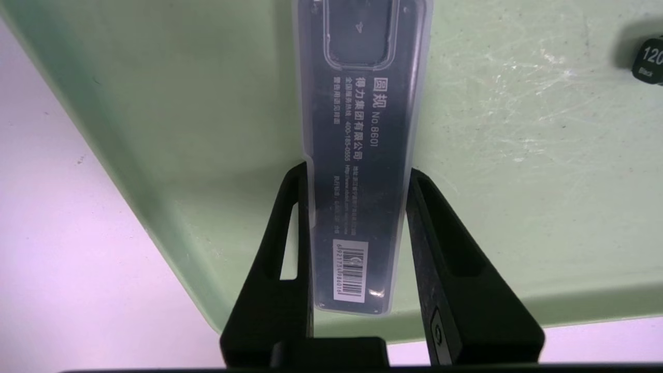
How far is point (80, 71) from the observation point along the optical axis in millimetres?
108

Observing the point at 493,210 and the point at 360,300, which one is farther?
the point at 360,300

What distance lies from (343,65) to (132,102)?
0.073 m

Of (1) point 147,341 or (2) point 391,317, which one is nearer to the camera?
(2) point 391,317

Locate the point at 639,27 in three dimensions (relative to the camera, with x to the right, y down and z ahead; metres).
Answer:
(0.091, -0.048, 0.098)

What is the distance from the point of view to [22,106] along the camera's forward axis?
0.117 metres

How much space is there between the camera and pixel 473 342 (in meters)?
0.078

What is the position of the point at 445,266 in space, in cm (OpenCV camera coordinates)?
(3.4, 2.3, 9.8)

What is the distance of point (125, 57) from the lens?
0.346ft

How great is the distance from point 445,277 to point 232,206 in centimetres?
8.5

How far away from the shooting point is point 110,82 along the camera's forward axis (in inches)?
4.32

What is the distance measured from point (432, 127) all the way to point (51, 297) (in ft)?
0.676

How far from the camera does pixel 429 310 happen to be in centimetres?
10.4

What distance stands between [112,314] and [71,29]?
0.145 m

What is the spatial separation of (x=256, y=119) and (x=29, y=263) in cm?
14.1

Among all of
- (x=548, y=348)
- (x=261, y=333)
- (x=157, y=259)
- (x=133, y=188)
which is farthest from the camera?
(x=548, y=348)

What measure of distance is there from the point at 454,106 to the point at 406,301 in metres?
0.098

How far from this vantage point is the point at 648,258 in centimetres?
14.7

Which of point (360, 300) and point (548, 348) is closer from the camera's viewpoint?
point (360, 300)

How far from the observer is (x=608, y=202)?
131 millimetres

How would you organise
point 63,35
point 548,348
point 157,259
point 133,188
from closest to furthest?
point 63,35 → point 133,188 → point 157,259 → point 548,348

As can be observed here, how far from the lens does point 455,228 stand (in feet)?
0.368

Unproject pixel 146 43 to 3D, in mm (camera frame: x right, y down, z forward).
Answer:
(-57, -45, 103)
